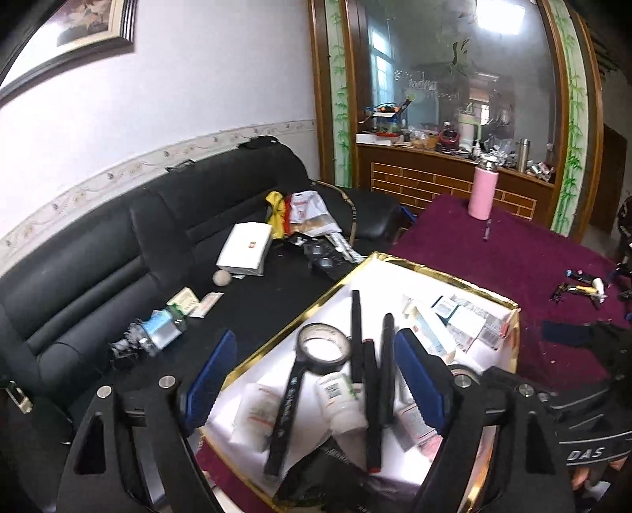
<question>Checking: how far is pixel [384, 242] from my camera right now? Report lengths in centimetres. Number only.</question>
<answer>116.0</answer>
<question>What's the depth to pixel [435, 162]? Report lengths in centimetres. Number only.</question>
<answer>108.0</answer>
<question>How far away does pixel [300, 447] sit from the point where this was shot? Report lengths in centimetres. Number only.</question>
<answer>16.7</answer>
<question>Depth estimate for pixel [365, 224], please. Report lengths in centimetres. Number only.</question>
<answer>116.3</answer>
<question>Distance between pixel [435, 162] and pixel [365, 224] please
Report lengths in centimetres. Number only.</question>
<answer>51.9</answer>
